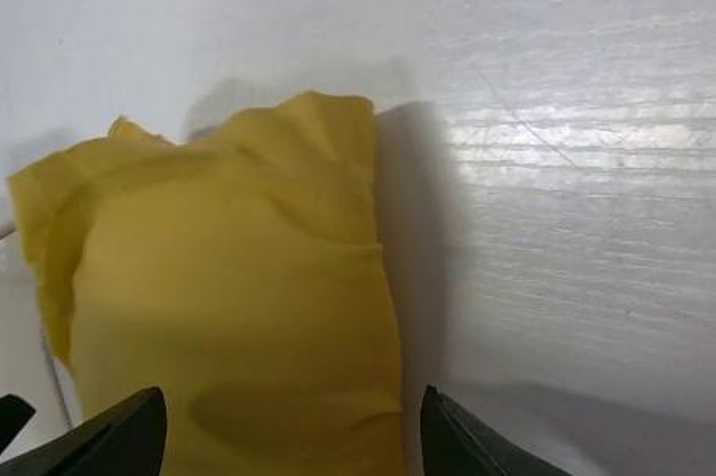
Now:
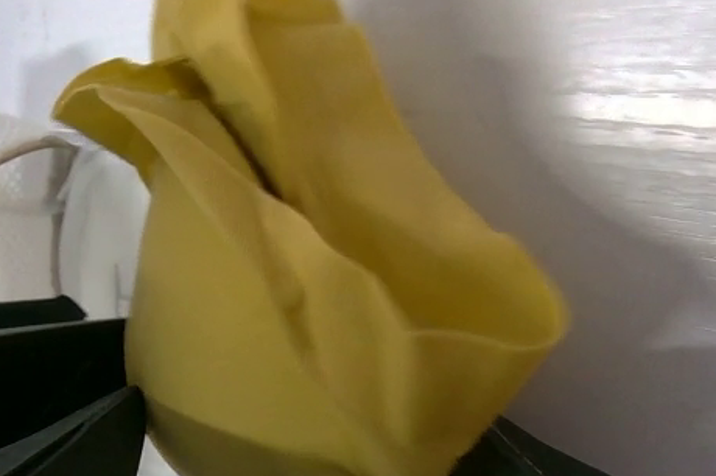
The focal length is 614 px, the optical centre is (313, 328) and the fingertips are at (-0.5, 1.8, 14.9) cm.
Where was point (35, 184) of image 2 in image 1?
[16, 262]
